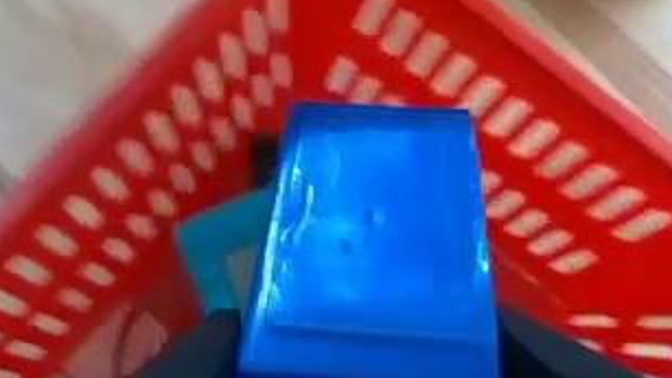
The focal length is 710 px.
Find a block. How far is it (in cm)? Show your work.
Location: (368, 352)
Edges: (257, 270), (491, 281)
Apparent span = √((491 - 257)² + (281 - 270)²) = 234 px
Physical span ≈ 3.3 cm
Distance = focal length · physical span / apparent span = 710 · 3.3 / 234 = 10.0 cm
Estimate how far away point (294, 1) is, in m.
0.141
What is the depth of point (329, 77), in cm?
16.3
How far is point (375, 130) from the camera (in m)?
0.119
